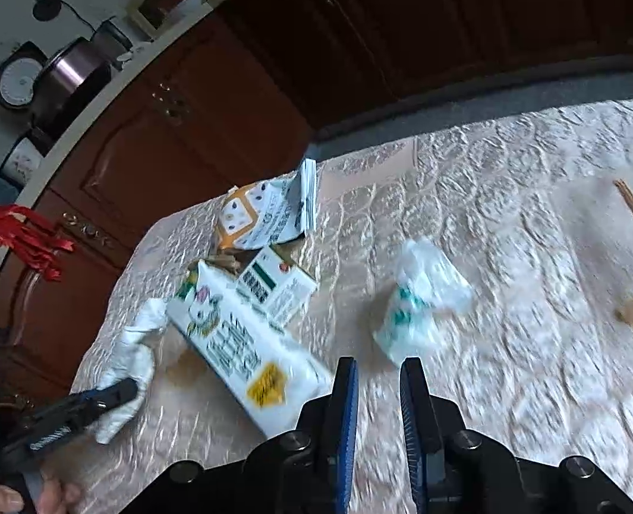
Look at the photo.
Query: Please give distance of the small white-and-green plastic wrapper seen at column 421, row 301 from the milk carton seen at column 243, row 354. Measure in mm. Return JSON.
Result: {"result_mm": 106}
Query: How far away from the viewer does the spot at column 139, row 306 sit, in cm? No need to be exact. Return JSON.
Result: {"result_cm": 47}
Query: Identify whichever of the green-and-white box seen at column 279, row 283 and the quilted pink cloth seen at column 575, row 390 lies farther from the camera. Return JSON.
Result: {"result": "green-and-white box"}
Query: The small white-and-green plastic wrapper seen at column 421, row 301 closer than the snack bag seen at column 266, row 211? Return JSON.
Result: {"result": true}
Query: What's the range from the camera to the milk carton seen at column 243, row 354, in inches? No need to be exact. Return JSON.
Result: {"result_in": 8}
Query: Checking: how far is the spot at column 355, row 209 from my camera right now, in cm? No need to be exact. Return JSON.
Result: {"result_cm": 30}
